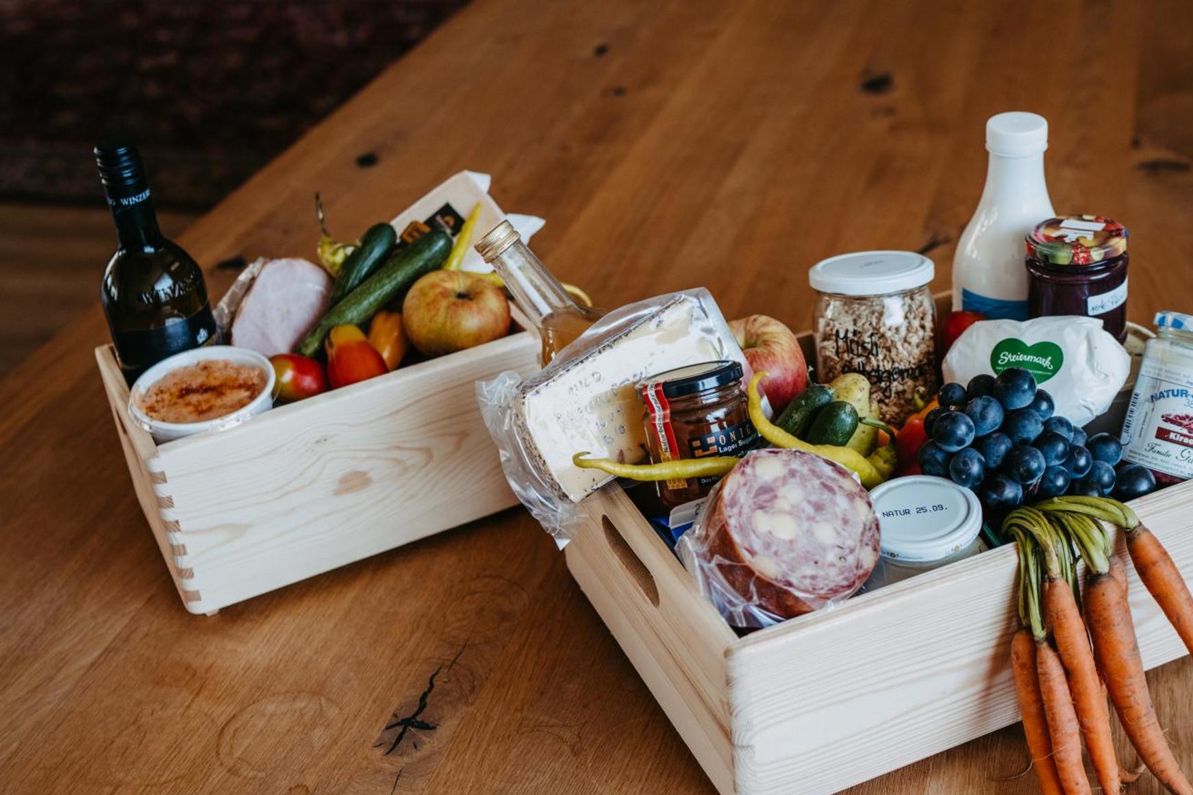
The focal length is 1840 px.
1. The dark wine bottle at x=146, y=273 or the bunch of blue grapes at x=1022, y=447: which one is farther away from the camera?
The dark wine bottle.
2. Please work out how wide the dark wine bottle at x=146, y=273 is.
About 6.5 cm.
